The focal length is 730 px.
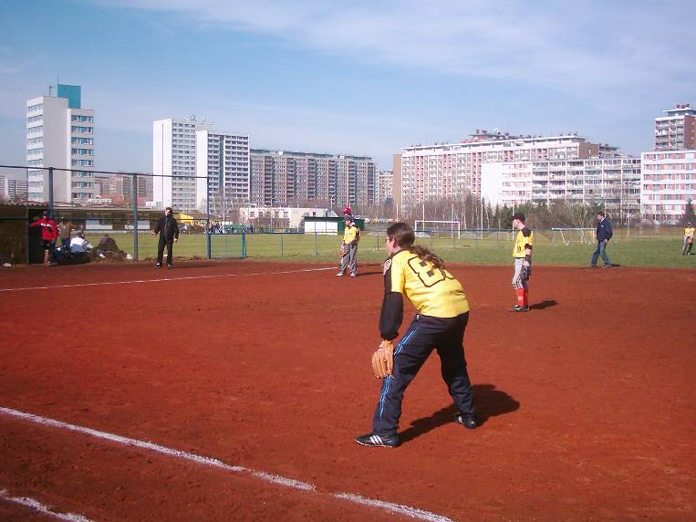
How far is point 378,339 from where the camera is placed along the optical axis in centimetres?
1141

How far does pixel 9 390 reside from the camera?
781 cm

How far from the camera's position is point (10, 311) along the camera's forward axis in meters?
13.8

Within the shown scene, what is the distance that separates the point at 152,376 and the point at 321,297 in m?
8.68

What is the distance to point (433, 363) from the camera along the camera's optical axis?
979cm

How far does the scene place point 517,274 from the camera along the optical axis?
1462cm

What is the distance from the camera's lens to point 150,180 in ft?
110

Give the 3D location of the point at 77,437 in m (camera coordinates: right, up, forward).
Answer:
(-2.30, -1.50, 6.20)

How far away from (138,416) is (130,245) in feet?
85.2

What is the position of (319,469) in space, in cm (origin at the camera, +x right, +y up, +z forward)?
(-22, -159, 557)

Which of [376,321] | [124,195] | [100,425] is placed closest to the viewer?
[100,425]

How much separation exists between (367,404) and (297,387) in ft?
3.46

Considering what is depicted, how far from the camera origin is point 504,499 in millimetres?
4994

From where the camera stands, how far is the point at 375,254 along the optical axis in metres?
38.4

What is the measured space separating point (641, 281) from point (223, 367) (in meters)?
16.2

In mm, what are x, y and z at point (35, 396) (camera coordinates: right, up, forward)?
(-3253, -1409, 7573)

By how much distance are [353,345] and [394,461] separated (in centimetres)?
512

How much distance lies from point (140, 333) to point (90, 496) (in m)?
6.94

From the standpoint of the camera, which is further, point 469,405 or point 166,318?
point 166,318

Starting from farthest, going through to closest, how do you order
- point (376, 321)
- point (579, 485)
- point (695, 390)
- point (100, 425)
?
1. point (376, 321)
2. point (695, 390)
3. point (100, 425)
4. point (579, 485)

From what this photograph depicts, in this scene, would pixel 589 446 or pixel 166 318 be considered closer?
pixel 589 446

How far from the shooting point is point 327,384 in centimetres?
837

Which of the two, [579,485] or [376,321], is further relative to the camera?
[376,321]
